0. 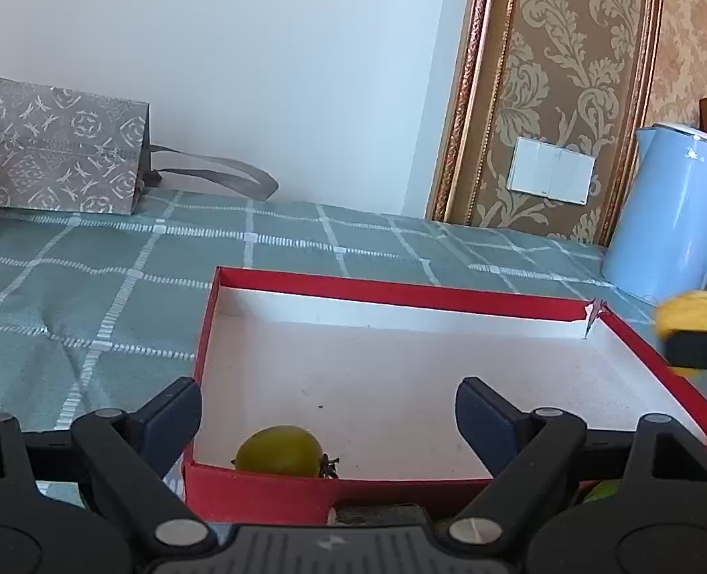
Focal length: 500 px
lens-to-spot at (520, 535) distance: 6 cm.
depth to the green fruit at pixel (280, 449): 19 cm.
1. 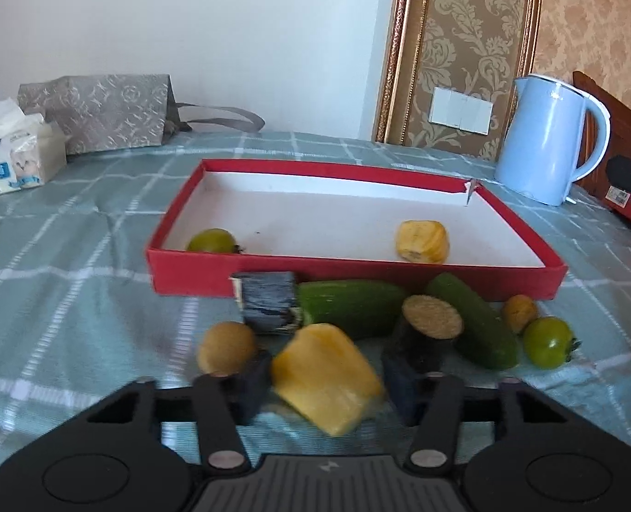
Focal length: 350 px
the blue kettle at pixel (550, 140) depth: 48 cm.
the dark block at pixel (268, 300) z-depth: 17 cm.
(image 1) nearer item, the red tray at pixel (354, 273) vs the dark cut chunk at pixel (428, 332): The dark cut chunk.
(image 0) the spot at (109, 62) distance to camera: 65 cm.
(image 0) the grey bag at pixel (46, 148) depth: 42 cm.
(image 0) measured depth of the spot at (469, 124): 73 cm.
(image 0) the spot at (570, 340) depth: 40 cm.
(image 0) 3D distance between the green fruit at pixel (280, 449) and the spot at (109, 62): 71 cm.
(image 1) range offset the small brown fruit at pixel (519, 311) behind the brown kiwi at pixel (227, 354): 6 cm.
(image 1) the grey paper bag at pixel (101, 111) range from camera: 43 cm.
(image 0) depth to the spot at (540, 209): 82 cm.
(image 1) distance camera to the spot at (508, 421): 7 cm.
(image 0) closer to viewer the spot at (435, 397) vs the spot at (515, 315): The spot at (435, 397).
